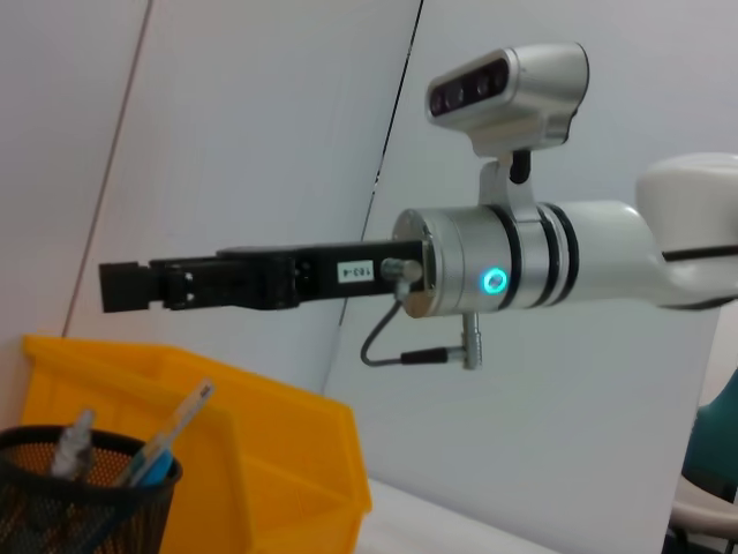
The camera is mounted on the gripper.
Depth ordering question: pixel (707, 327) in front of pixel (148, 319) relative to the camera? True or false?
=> false
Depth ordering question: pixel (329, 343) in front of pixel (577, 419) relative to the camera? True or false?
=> false
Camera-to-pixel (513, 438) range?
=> It's 29.7 inches away.
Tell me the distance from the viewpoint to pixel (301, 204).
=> About 28.4 inches.
